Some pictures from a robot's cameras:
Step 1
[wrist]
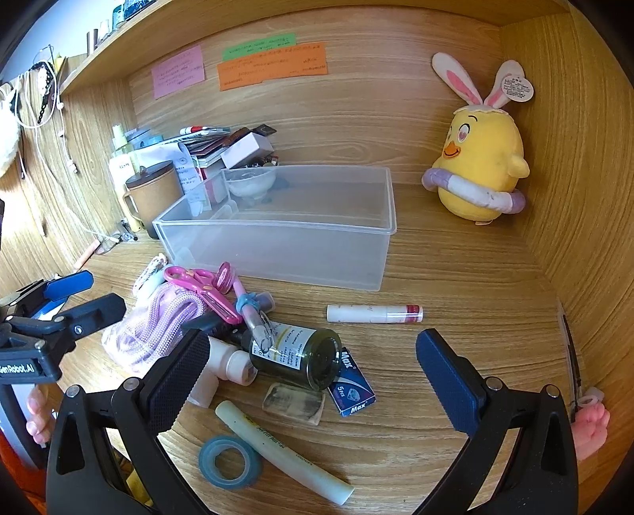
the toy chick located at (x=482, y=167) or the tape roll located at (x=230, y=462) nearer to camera I'd say the tape roll.
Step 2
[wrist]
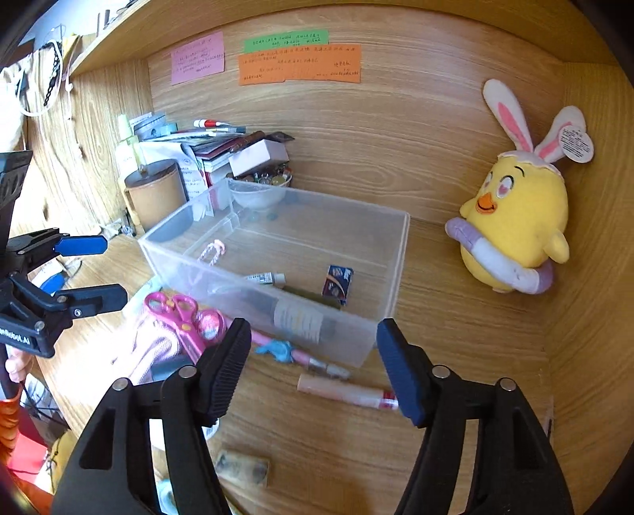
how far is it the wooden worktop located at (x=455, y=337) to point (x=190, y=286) My estimate is 280mm.
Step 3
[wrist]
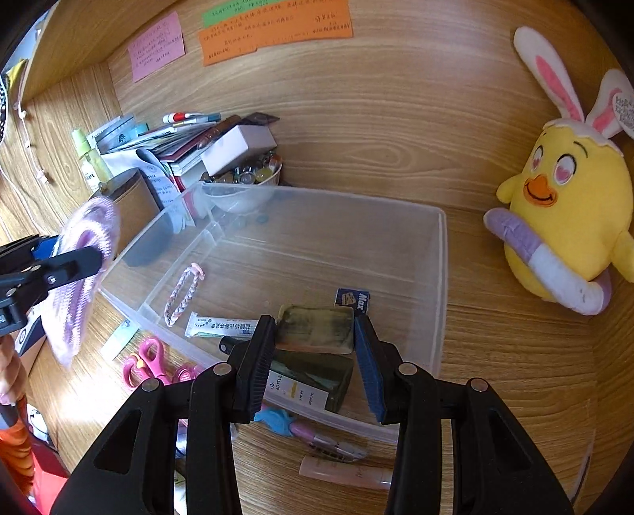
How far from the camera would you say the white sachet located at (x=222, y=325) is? The depth is 188mm.
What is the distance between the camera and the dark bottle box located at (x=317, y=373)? 130mm or so.
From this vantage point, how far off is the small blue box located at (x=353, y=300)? It's about 197mm away.
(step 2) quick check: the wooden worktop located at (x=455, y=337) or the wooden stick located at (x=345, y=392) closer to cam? It's the wooden stick.
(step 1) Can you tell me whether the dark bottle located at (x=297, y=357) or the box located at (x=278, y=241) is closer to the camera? That would be the dark bottle.
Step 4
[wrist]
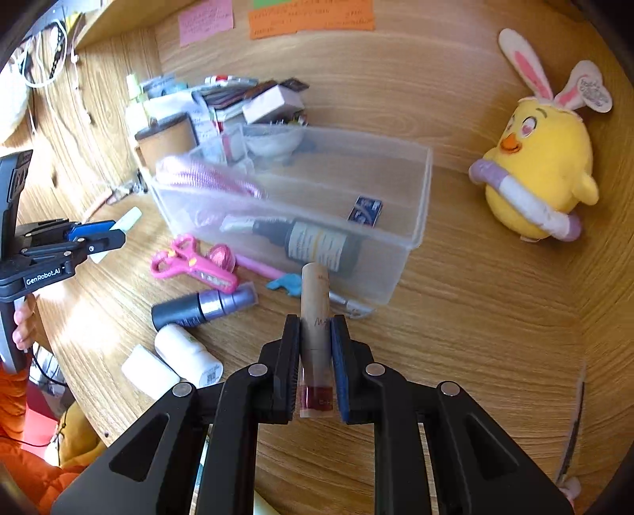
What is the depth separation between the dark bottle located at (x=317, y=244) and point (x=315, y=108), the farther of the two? I'd say 178mm.
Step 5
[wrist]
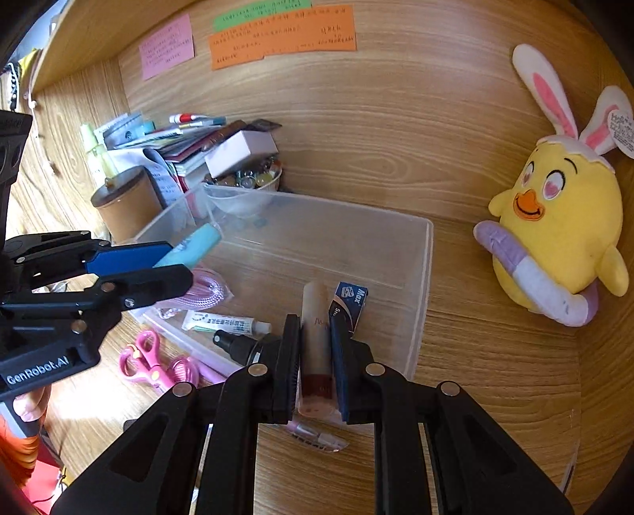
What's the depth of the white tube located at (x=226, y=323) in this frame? 194mm.
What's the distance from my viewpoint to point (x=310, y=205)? That's 217mm.
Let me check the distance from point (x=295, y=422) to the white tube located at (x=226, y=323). 98mm
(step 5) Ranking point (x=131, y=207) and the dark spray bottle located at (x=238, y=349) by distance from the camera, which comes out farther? point (x=131, y=207)
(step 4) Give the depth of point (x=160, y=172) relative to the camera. Roughly 191mm.
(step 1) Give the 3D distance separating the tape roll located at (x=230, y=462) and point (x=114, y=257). Around 401mm, point to point.
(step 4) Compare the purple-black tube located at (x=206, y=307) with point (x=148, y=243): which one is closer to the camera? Going with the purple-black tube located at (x=206, y=307).
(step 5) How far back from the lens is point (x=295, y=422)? Approximately 143mm.
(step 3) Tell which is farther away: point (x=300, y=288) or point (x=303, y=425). That's point (x=300, y=288).
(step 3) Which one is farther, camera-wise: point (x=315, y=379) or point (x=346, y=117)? It would be point (x=346, y=117).
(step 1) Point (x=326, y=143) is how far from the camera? It's 407mm away.
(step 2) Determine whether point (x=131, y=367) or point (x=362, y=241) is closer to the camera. Going with point (x=131, y=367).
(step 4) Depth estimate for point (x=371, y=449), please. 115mm from the camera.
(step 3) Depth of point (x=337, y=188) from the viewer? Maybe 326mm.
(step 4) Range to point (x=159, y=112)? The camera is 292mm from point (x=159, y=112).
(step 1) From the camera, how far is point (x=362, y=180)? Depth: 313mm.
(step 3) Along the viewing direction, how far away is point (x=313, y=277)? About 232mm.
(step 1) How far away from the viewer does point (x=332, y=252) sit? I'd estimate 212mm.
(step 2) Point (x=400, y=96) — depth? Somewhere near 271mm.
